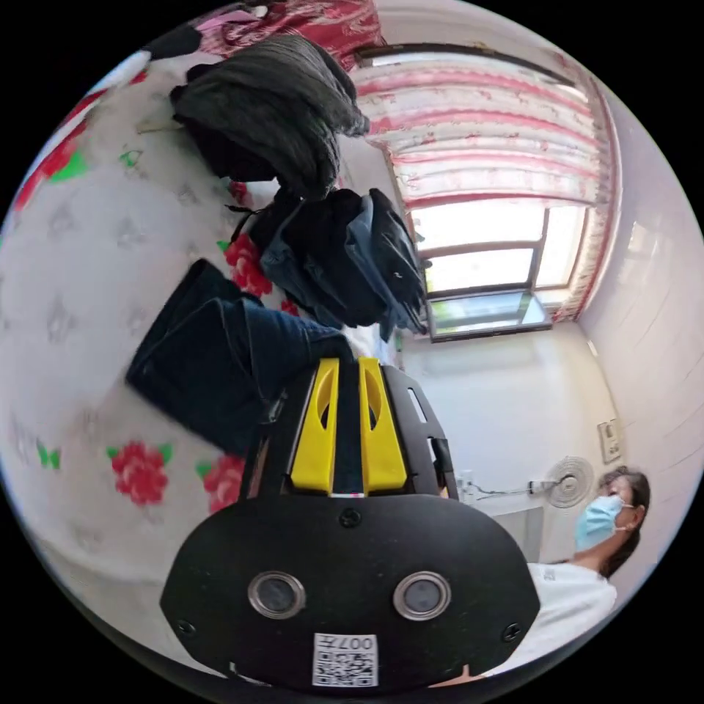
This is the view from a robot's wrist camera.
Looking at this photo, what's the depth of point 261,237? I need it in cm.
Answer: It's about 40 centimeters away.
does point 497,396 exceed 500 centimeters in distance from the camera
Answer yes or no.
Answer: No
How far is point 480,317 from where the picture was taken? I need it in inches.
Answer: Roughly 99 inches from the viewpoint.
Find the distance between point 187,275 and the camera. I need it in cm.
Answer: Looks like 25 centimeters.
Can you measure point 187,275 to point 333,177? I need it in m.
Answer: It comes to 0.34 meters.
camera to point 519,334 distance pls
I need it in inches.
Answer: 84 inches or so.
